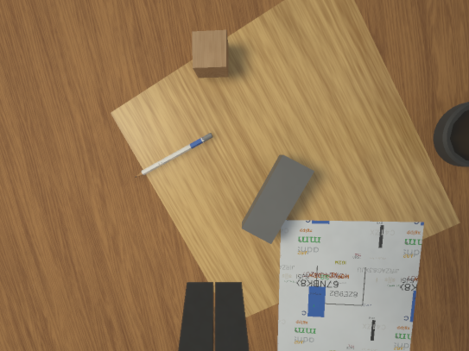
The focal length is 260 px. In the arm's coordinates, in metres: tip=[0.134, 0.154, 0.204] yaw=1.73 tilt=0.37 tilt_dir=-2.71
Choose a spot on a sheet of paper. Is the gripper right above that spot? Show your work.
Sheet of paper: pixel (347, 303)
Spot straight below the gripper: (235, 196)
Error right in the image ≈ 0.182 m
Error up in the image ≈ -0.174 m
Image right, in the arm's axes = (cos(yaw), sin(yaw)) = (cos(1.73), sin(1.73)) = (-0.159, 0.987)
Image up, in the arm's axes = (-sin(yaw), cos(yaw)) = (-0.987, -0.159)
Move = error right * image right + error up * image up = 0.182 * (-0.159, 0.987) + (-0.174) * (-0.987, -0.159) = (0.143, 0.207) m
Goal = tip + move = (0.134, 0.154) + (0.143, 0.207) = (0.277, 0.361) m
Distance to move = sqrt(0.143^2 + 0.207^2) = 0.252 m
Lined up (within 0.02 m)? 0.252 >= 0.02, so no
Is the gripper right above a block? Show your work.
Block: pixel (276, 198)
Spot straight below the gripper: (235, 196)
Error right in the image ≈ 0.059 m
Error up in the image ≈ 0.005 m
Image right, in the arm's axes = (cos(yaw), sin(yaw)) = (cos(1.73), sin(1.73)) = (-0.159, 0.987)
Image up, in the arm's axes = (-sin(yaw), cos(yaw)) = (-0.987, -0.159)
Move = error right * image right + error up * image up = 0.059 * (-0.159, 0.987) + 0.005 * (-0.987, -0.159) = (-0.014, 0.057) m
Goal = tip + move = (0.134, 0.154) + (-0.014, 0.057) = (0.120, 0.211) m
Distance to move = sqrt((-0.014)^2 + 0.057^2) = 0.059 m
Lined up (within 0.02 m)? 0.059 >= 0.02, so no
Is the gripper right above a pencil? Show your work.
Pencil: pixel (175, 154)
Spot straight below the gripper: (235, 196)
Error right in the image ≈ -0.093 m
Error up in the image ≈ 0.068 m
Image right, in the arm's axes = (cos(yaw), sin(yaw)) = (cos(1.73), sin(1.73)) = (-0.159, 0.987)
Image up, in the arm's axes = (-sin(yaw), cos(yaw)) = (-0.987, -0.159)
Move = error right * image right + error up * image up = -0.093 * (-0.159, 0.987) + 0.068 * (-0.987, -0.159) = (-0.052, -0.103) m
Goal = tip + move = (0.134, 0.154) + (-0.052, -0.103) = (0.082, 0.051) m
Distance to move = sqrt((-0.052)^2 + (-0.103)^2) = 0.115 m
Lined up (within 0.02 m)? 0.115 >= 0.02, so no
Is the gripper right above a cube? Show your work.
Cube: pixel (210, 53)
Spot straight below the gripper: (235, 196)
Error right in the image ≈ -0.033 m
Error up in the image ≈ 0.199 m
Image right, in the arm's axes = (cos(yaw), sin(yaw)) = (cos(1.73), sin(1.73)) = (-0.159, 0.987)
Image up, in the arm's axes = (-sin(yaw), cos(yaw)) = (-0.987, -0.159)
Move = error right * image right + error up * image up = -0.033 * (-0.159, 0.987) + 0.199 * (-0.987, -0.159) = (-0.191, -0.064) m
Goal = tip + move = (0.134, 0.154) + (-0.191, -0.064) = (-0.057, 0.090) m
Distance to move = sqrt((-0.191)^2 + (-0.064)^2) = 0.201 m
Lined up (within 0.02 m)? 0.201 >= 0.02, so no
